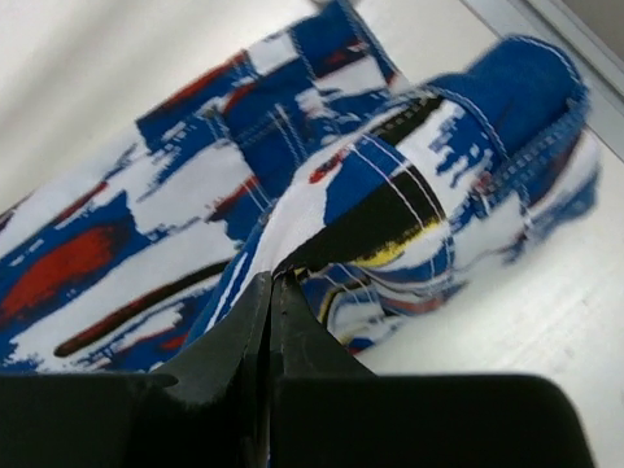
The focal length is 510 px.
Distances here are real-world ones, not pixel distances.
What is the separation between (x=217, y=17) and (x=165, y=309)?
0.20 meters

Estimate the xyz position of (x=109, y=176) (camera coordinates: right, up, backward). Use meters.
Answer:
(-0.140, 0.039, -0.347)

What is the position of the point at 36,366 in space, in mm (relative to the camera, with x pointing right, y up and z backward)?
(-193, -93, -355)

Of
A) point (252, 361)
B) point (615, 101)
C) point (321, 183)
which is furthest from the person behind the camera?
point (615, 101)

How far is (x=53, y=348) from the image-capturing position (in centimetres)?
35.4

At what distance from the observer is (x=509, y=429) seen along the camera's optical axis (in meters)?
0.03

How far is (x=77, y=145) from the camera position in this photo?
353 millimetres

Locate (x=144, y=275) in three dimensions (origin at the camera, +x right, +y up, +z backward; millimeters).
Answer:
(-115, -28, -348)

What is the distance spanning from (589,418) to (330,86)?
26.7cm

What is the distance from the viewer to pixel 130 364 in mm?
352

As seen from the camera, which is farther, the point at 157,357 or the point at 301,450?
the point at 157,357

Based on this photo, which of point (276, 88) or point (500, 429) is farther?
point (276, 88)

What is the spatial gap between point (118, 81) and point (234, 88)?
8.5 cm

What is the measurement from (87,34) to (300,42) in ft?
0.50

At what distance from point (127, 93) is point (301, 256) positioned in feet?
0.83

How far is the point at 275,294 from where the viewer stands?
0.12 m

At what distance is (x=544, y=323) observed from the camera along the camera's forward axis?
331 mm

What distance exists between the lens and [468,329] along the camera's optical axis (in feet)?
1.10

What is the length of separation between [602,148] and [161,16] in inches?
11.95

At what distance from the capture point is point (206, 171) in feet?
1.11

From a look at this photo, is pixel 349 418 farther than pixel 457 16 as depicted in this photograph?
No

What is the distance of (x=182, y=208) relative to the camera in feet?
1.12

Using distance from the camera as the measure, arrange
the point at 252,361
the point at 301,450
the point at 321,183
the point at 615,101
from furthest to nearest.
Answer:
1. the point at 615,101
2. the point at 321,183
3. the point at 252,361
4. the point at 301,450
